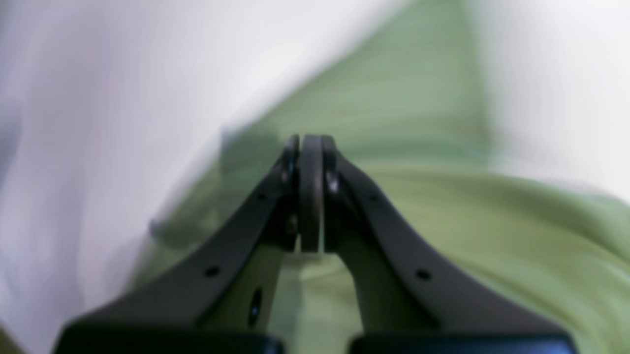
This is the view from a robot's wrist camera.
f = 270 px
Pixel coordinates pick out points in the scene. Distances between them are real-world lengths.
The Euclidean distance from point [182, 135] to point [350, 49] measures 13.2 cm.
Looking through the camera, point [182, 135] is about 19.3 cm away.
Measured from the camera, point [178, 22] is 18.1 cm away.
